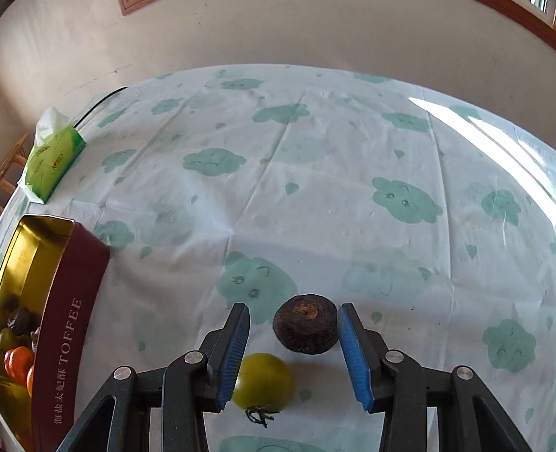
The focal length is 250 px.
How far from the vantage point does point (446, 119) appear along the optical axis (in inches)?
10.06

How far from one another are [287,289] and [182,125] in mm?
255

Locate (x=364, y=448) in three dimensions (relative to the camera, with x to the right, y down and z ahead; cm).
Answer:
(5.1, 13.5, 9.7)

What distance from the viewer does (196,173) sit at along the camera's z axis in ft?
0.763

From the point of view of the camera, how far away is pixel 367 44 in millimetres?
525

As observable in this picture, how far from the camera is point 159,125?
30.1 cm

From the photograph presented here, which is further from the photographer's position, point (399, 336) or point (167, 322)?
point (167, 322)

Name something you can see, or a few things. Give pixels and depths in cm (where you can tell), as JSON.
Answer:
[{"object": "gold-lined toffee tin", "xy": [66, 323]}, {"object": "green tomato", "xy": [264, 382], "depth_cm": 10.5}, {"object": "dark wrinkled fruit", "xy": [305, 329], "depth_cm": 12.0}, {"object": "tabletop", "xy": [334, 182], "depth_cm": 20.7}]

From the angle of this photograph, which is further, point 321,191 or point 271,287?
point 321,191

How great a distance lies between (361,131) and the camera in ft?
0.799

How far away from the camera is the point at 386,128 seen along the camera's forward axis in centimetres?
24.5

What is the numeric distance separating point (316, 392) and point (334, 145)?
21.4 cm

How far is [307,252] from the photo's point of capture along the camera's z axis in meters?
0.174

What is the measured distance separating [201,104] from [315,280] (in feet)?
0.961

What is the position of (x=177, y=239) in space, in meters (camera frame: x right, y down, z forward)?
(-0.083, 0.010, 0.193)

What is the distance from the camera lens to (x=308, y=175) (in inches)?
8.43

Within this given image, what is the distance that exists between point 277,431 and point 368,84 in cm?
41.1

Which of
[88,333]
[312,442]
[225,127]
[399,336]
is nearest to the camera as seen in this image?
[312,442]
